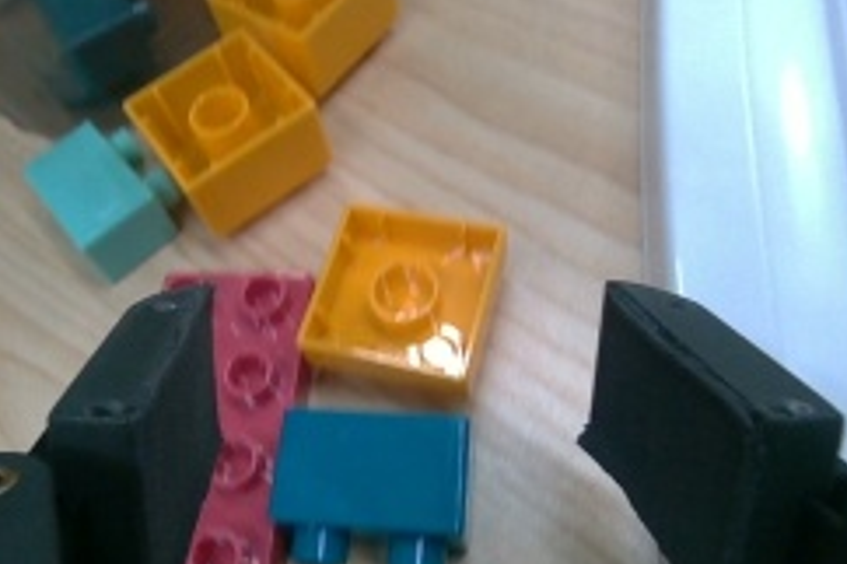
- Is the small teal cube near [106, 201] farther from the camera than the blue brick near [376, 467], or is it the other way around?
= small teal cube
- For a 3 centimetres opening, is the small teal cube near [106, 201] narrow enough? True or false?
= True
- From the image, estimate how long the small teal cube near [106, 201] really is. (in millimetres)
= 33
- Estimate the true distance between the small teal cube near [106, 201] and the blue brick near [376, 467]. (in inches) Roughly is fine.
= 3
